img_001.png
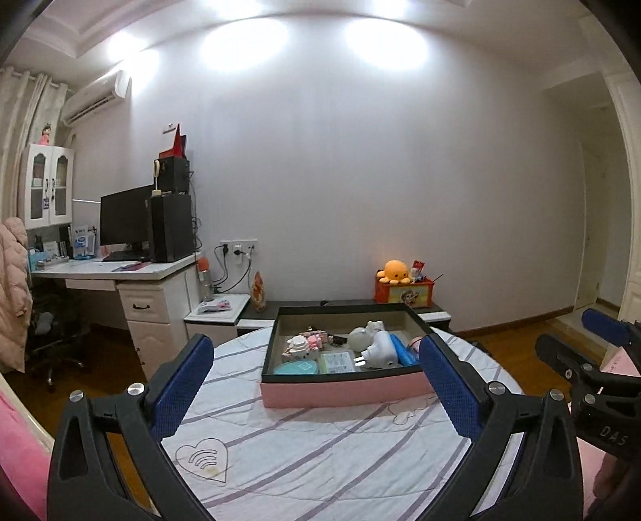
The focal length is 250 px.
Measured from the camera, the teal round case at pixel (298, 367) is 13 in away.
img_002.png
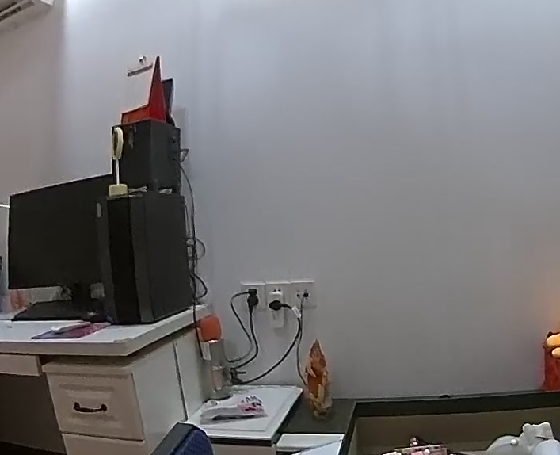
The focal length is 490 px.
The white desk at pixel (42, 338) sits 48 in from the camera.
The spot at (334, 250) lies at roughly 60 in from the camera.
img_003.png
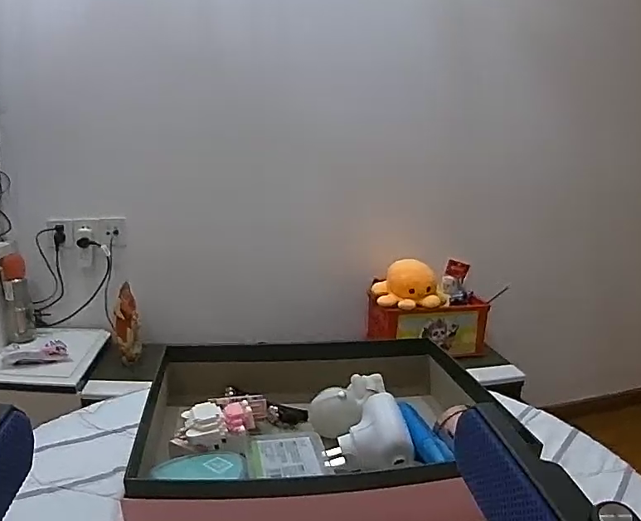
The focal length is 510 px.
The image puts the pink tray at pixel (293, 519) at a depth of 11 in.
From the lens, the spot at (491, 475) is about 4 in away.
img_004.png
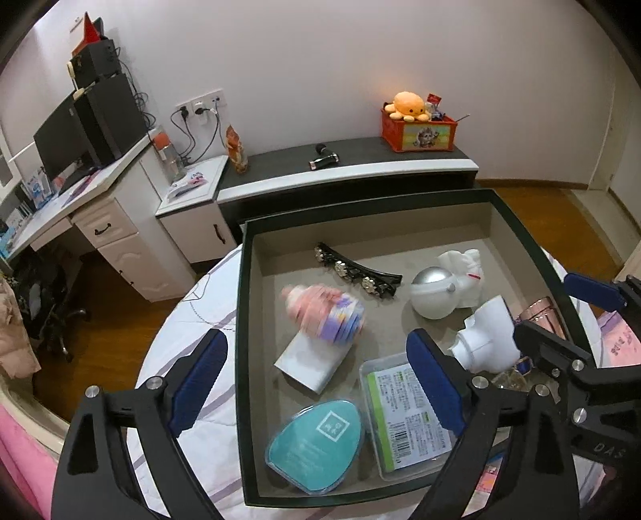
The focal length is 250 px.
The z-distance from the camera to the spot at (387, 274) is 9 in.
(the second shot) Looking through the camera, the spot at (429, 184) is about 57 in away.
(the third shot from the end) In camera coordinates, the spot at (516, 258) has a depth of 54 in.
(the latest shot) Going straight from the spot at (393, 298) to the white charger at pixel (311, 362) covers 4 in.
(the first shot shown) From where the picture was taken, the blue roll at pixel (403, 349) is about 14 in away.
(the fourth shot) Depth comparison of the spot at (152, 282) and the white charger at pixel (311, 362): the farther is the spot at (152, 282).
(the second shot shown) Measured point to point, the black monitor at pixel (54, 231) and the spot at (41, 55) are 33 in apart.
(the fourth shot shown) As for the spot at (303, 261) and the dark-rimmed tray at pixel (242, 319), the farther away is the spot at (303, 261).
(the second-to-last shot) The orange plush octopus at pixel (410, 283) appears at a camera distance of 55 in.
